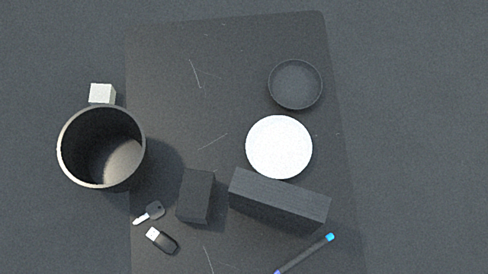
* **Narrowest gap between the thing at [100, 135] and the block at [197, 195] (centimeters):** 4.4 cm
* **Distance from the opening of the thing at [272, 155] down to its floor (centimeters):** 1.5 cm
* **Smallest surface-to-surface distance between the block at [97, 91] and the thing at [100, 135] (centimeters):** 3.0 cm
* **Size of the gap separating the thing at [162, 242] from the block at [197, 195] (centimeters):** 2.1 cm
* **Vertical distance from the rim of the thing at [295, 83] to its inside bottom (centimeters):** 1.0 cm
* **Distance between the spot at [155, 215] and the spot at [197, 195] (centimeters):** 6.7 cm
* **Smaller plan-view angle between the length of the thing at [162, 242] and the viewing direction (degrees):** 57°
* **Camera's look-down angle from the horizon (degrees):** 72°
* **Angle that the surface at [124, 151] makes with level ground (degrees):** 0°
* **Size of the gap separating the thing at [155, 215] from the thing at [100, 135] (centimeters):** 2.8 cm
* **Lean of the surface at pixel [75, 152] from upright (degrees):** 8°
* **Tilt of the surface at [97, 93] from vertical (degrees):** 90°
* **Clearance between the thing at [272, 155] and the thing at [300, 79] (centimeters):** 1.4 cm
